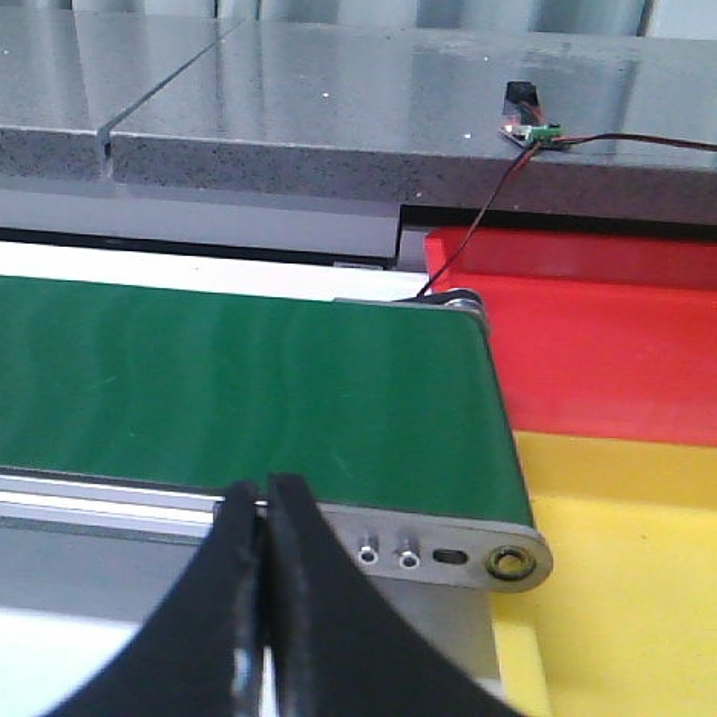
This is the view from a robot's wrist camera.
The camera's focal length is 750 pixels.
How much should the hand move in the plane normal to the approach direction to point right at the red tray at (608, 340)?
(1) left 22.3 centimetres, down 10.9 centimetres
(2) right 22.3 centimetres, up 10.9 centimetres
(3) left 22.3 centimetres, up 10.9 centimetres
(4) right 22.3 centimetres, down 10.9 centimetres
4
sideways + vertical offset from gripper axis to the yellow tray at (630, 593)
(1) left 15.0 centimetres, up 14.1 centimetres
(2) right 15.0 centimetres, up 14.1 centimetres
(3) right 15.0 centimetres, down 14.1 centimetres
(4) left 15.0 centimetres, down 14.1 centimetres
3
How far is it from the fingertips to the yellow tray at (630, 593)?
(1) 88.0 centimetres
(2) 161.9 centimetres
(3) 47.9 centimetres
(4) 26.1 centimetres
4
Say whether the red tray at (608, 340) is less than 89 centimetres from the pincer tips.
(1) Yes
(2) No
1
